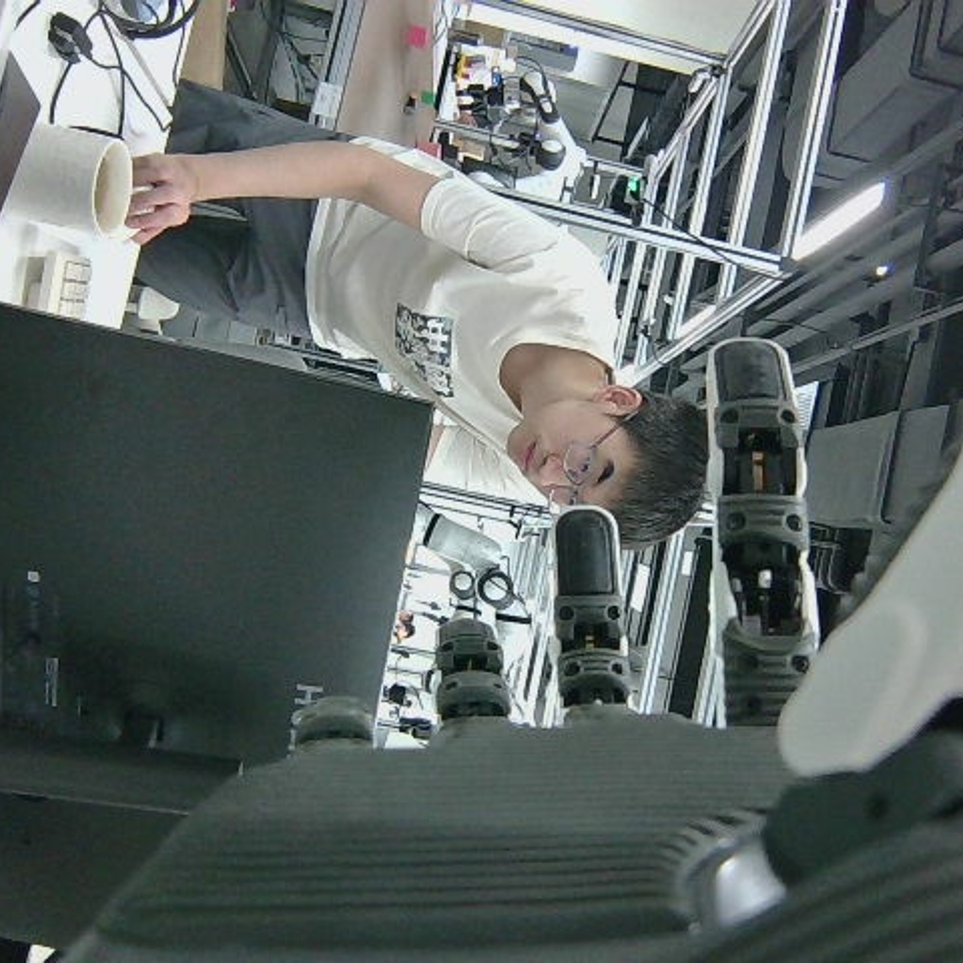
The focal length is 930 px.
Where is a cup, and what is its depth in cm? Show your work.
Pixel: (73, 181)
Edges: (65, 228), (87, 132)
Size in pixels = sqrt((87 - 65)**2 + (228 - 132)**2) = 98 px
Physical size ~ 8.3 cm
Distance = focal length * physical size / size in pixels = 930 * 8.3 / 98 = 78.8 cm
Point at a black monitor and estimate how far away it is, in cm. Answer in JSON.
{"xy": [185, 516], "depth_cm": 61.7}
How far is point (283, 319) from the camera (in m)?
1.56
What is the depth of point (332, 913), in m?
0.09
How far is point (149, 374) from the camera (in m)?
0.59
